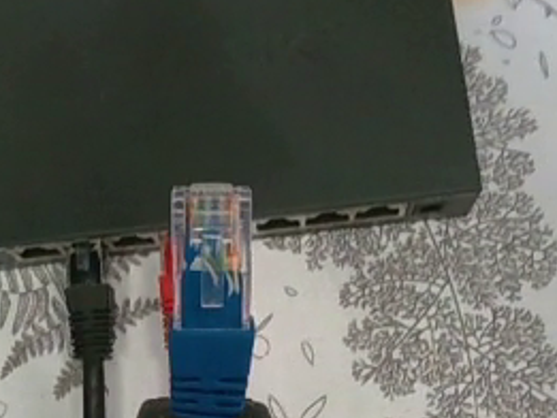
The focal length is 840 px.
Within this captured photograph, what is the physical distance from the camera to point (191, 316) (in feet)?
0.410

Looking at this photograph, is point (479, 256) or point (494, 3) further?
point (494, 3)

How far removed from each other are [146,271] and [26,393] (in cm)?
5.3

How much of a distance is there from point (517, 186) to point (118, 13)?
13.2 cm

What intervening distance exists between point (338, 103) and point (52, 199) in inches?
3.44

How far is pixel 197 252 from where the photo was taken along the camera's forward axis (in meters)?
0.124

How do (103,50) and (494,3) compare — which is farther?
(494,3)

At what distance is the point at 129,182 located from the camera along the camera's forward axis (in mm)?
244

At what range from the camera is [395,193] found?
0.239 metres

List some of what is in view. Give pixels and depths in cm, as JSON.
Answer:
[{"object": "blue plug", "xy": [212, 274], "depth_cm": 12.4}, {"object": "black plug", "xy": [88, 306], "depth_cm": 24.1}]

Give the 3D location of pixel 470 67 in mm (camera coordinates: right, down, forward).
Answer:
(60, -44, 276)

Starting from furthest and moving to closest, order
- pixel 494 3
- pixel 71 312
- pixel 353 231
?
pixel 494 3 → pixel 353 231 → pixel 71 312

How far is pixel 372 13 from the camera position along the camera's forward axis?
0.256 metres

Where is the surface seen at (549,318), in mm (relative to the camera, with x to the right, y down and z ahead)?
(80, 33, 251)

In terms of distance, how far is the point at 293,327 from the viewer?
253mm

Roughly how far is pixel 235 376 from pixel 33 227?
13.3 cm

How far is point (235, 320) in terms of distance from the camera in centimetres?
12.5

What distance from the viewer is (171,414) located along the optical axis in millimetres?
129
